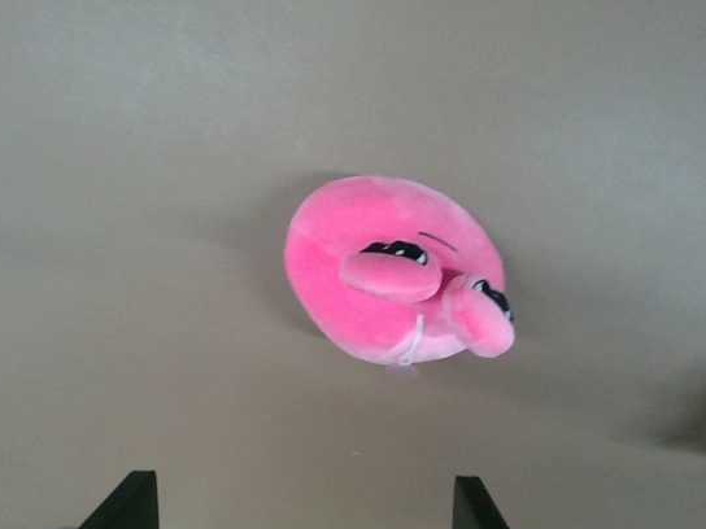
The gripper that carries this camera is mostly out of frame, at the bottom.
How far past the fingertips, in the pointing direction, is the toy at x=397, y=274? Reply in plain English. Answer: The toy at x=397, y=274 lies ahead of the gripper tips, along the gripper axis, by 14.9cm.
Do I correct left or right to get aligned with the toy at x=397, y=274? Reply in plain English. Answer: In this image, the toy at x=397, y=274 sits on the gripper's right.
